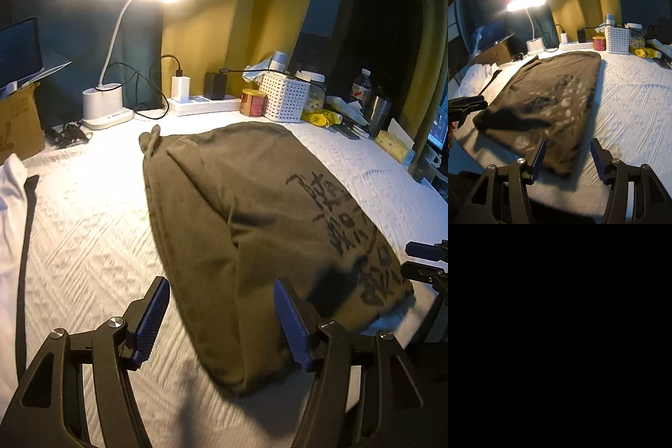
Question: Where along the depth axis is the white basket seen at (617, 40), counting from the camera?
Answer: 30.1 cm

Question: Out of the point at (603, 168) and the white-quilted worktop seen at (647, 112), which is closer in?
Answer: the point at (603, 168)

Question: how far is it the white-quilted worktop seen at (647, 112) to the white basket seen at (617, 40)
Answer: 32.6 cm

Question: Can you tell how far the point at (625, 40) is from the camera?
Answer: 28.2 cm

